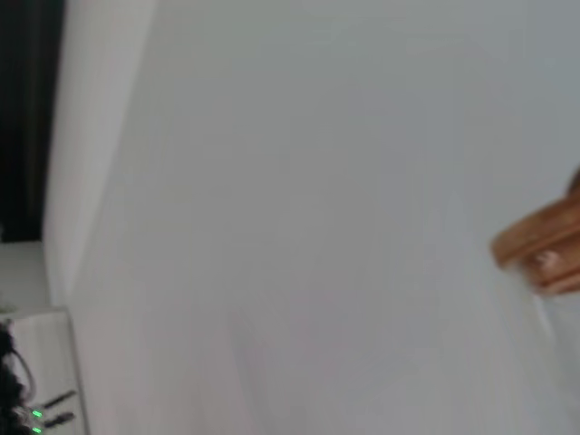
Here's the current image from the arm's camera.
### how far is the spot at pixel (x=130, y=317) from the spot at pixel (x=316, y=385) in real life
I need it in metres.
1.212 metres

### distance the spot at pixel (x=511, y=45) and the spot at pixel (x=60, y=354)
I need it in metres.
3.982 metres

### Which of the spot at pixel (x=316, y=385) and the spot at pixel (x=26, y=14) is at the greater distance from the camera?
the spot at pixel (x=26, y=14)

### the spot at pixel (x=213, y=229) or the spot at pixel (x=445, y=156) nearer to camera
the spot at pixel (x=445, y=156)

### how far away is the spot at pixel (x=130, y=317) from the camera in this shot
I need it in metres.
1.871 metres

